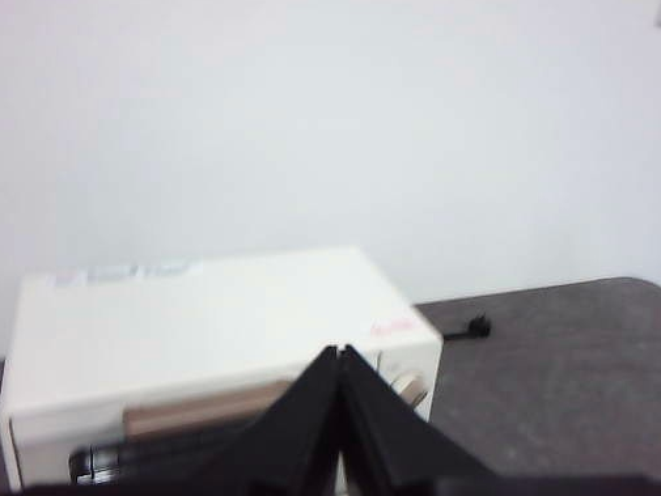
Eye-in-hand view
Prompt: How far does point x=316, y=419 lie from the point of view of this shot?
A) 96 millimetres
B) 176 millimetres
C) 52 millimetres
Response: A

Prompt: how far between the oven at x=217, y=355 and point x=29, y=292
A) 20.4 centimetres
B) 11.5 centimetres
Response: A

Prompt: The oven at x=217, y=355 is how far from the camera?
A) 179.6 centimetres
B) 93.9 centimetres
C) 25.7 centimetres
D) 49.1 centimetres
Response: D

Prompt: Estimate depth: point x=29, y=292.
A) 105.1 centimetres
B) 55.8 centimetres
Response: B

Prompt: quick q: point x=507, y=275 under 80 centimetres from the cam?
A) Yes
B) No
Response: B

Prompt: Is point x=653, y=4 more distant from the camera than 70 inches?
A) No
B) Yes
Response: A

